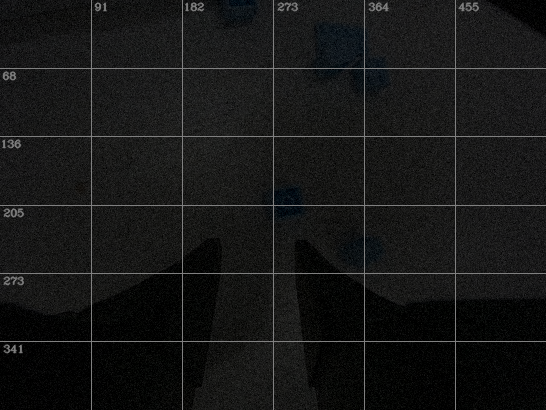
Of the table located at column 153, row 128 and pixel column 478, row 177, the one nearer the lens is the table located at column 153, row 128.
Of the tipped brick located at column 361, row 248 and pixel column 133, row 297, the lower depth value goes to pixel column 133, row 297.
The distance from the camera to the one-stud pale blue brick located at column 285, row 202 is 16.5 cm.
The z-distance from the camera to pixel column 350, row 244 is 17.8 cm.
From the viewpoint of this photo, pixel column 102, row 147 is 14.7 cm away.
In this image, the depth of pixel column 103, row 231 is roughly 14.6 cm.
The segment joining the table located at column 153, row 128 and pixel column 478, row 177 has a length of 19.6 cm.
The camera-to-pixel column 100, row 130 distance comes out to 14.7 cm.
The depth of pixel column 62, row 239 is 14.1 cm.
